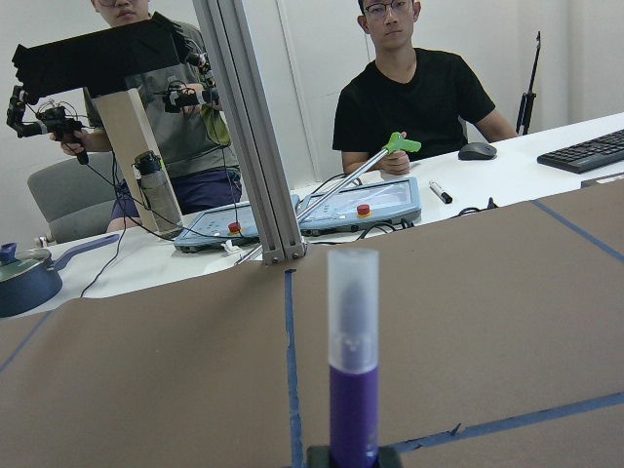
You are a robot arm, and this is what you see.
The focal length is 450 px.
Q: Depth estimate for point (31, 345), please. [inches] Leave out the unit.
A: 25.6
Q: Distance of point (584, 377) from the lens, in inches? Leave out the unit.
A: 15.1
Q: Tell me the distance from the viewpoint to point (494, 177). [inches] Leave out the unit.
A: 44.7
Q: Where along the depth axis is point (39, 409), counting from the camera, in inches? Leave out the unit.
A: 20.2
Q: From point (584, 377), how far is point (39, 409), in inches? Leave out the unit.
A: 22.2
